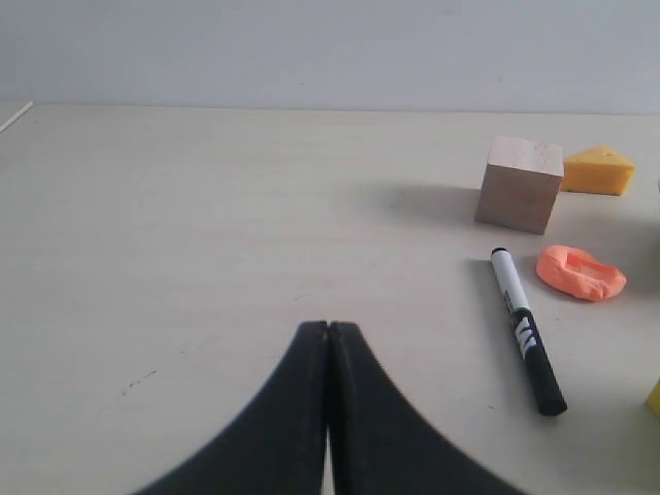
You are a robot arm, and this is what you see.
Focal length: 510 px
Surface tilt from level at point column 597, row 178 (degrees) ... 89
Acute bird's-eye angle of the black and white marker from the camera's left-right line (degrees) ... 88
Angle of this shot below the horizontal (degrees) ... 38
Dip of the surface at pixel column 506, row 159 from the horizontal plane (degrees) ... 2
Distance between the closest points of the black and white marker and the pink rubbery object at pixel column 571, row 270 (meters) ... 0.023
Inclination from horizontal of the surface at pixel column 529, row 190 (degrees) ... 90
